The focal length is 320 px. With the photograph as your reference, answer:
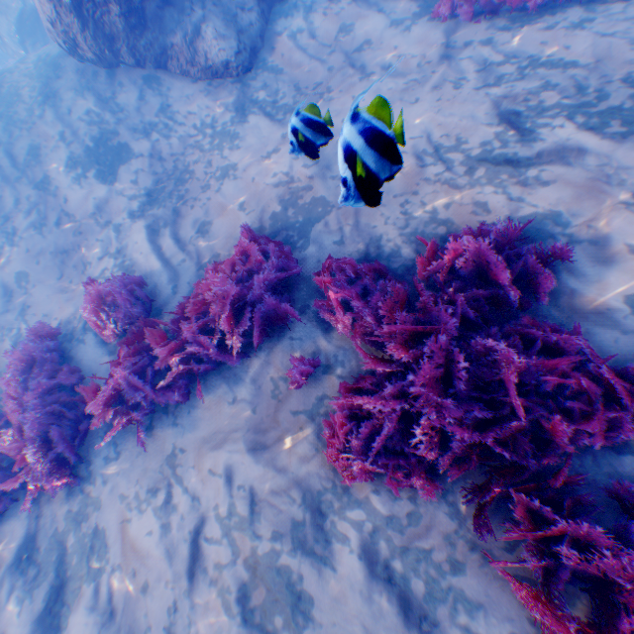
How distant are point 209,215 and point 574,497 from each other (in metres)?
6.09

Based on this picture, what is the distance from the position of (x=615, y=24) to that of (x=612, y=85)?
1419 mm

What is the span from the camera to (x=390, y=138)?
1.64 m

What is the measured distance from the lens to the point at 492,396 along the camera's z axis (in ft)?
8.74

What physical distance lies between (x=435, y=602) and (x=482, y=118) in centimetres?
559

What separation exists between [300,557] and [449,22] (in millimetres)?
8481

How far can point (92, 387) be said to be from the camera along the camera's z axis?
4.54 m

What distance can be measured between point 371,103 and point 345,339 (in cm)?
264

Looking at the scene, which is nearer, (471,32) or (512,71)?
(512,71)

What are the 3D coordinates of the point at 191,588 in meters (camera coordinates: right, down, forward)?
(-1.27, 2.76, 3.22)

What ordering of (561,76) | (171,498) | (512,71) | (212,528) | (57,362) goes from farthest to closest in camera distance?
(57,362) > (512,71) > (561,76) > (171,498) > (212,528)

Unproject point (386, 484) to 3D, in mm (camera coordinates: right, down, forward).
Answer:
(636, 1528, 2885)

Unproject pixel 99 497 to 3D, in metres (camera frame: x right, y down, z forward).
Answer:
(-2.80, 2.33, 4.08)

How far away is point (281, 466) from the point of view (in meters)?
3.42

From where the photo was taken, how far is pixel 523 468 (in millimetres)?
2520

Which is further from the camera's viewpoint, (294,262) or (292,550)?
(294,262)

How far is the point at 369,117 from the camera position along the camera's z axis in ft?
4.80

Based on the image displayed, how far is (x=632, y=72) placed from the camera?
393 cm

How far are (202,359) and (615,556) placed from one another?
4328 millimetres

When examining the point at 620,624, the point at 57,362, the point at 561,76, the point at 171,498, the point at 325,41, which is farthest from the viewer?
the point at 325,41

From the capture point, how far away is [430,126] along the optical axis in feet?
15.5

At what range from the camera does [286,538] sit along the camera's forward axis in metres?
3.10

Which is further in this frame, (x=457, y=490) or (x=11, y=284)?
(x=11, y=284)
